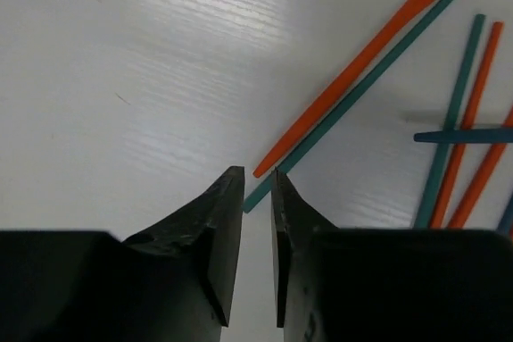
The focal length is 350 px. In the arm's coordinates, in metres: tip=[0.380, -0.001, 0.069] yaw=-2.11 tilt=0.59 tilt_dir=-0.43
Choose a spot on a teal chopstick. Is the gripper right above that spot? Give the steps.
Teal chopstick: at (362, 85)
Going straight down, the gripper lands at: (267, 135)
Offset right in the image ~ 0.053 m
Offset up in the image ~ 0.030 m
Image right, in the arm's axes = (cos(yaw), sin(yaw)) = (cos(-2.11), sin(-2.11)) = (-0.513, -0.858)
Image up, in the arm's axes = (-sin(yaw), cos(yaw)) = (0.858, -0.513)
Move = offset right * image right + offset up * image up = 0.053 * (-0.513, -0.858) + 0.030 * (0.858, -0.513) = (-0.001, -0.061) m
New position = tip + move = (0.380, -0.001) + (-0.001, -0.061) = (0.379, -0.062) m
Length of the move = sqrt((-0.001)**2 + (-0.061)**2) = 0.061 m
Lined up (within 0.02 m)? 0.061 >= 0.02, so no
